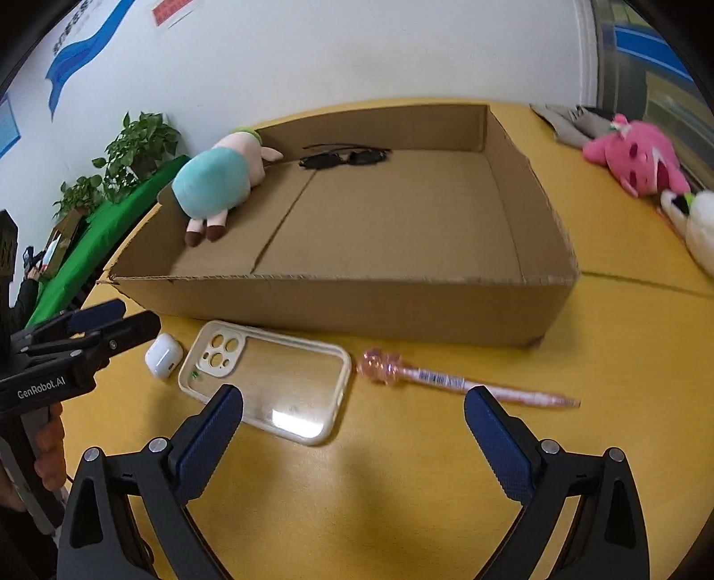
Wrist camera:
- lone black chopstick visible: 0
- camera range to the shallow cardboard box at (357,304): 15.7 cm
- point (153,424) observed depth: 19.2 cm
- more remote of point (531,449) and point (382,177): Point (382,177)
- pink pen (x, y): (446,382)
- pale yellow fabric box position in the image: No pale yellow fabric box in view
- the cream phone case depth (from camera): 22.5 cm
